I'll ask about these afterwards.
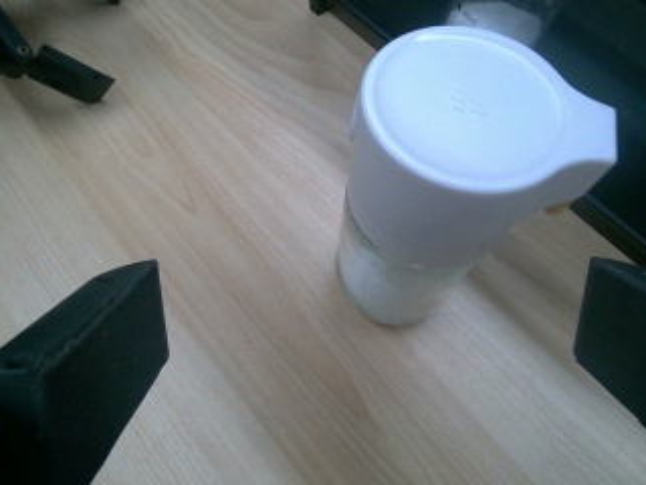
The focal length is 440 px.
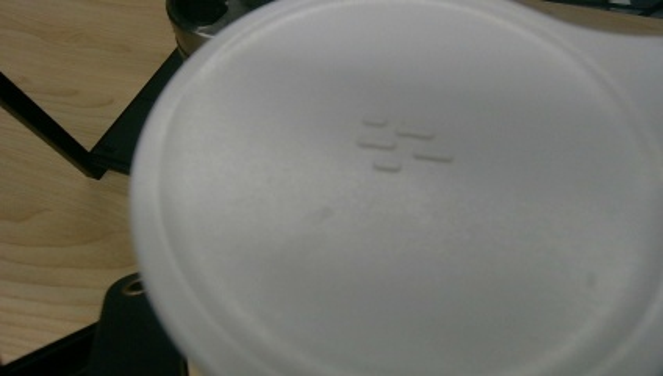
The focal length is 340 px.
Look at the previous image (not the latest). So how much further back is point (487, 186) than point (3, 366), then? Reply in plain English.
Seen from the camera, point (487, 186) lies further off than point (3, 366) by about 65 millimeters.
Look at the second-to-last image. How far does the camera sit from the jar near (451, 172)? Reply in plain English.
The depth of the jar near (451, 172) is 120 millimeters.
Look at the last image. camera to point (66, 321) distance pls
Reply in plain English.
The depth of point (66, 321) is 184 millimeters.
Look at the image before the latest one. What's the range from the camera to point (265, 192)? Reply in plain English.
The distance from the camera to point (265, 192) is 268 millimeters.
